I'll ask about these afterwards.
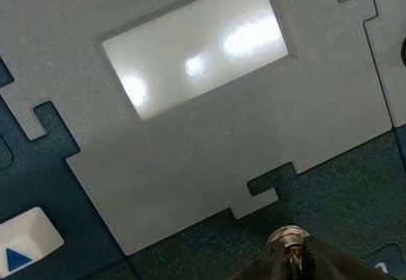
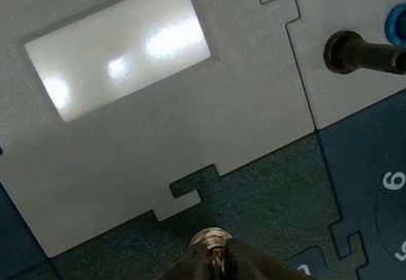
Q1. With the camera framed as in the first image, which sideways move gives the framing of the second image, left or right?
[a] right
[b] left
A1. [a] right

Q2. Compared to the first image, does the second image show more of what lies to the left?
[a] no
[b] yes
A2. [a] no

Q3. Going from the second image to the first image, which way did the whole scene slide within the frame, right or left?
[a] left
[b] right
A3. [b] right

